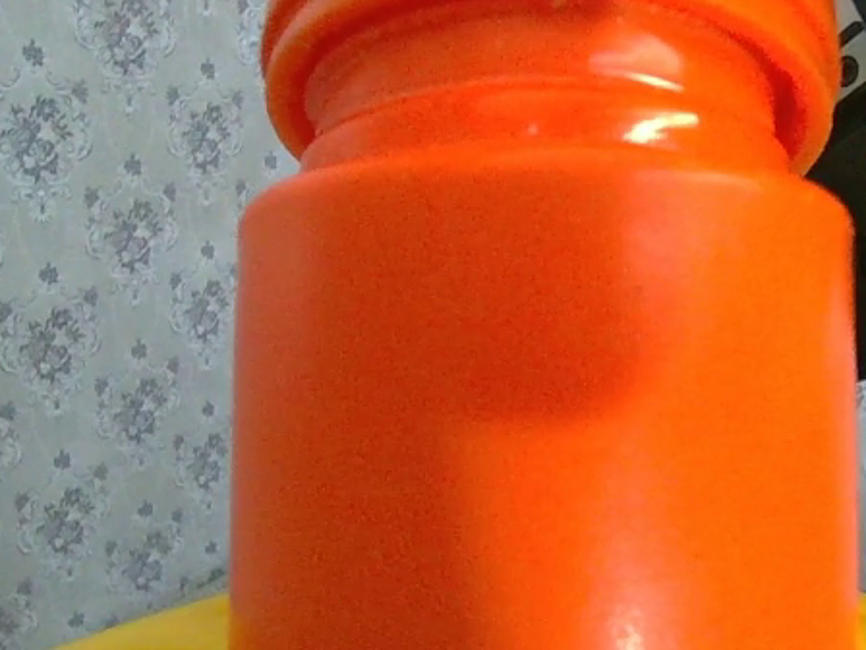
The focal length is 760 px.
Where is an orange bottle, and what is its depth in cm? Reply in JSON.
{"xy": [544, 502], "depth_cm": 4.6}
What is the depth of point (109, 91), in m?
0.474
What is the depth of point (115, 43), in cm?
46.8
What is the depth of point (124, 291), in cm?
51.7
